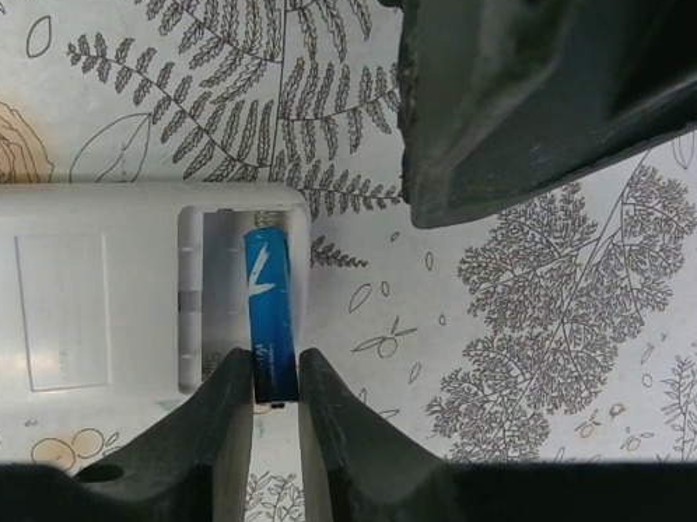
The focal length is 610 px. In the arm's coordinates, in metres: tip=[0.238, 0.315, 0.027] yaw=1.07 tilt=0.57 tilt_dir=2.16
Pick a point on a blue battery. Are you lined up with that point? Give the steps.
Blue battery: at (265, 242)
Where the gripper would land: (274, 362)
Gap right in the image: about -0.001 m
Gap up in the image: about 0.030 m
Image right, in the arm's axes = (cos(yaw), sin(yaw)) = (cos(1.07), sin(1.07)) = (0.480, 0.877)
Image up, in the arm's axes = (-sin(yaw), cos(yaw)) = (-0.877, 0.480)
Move = gap right * image right + gap up * image up = -0.001 * (0.480, 0.877) + 0.030 * (-0.877, 0.480) = (-0.027, 0.014) m
Target = tip + move = (0.238, 0.315) + (-0.027, 0.014) = (0.211, 0.329) m
Distance to move = sqrt((-0.027)^2 + 0.014^2) = 0.030 m
Lined up (within 0.02 m)? 0.030 >= 0.02, so no
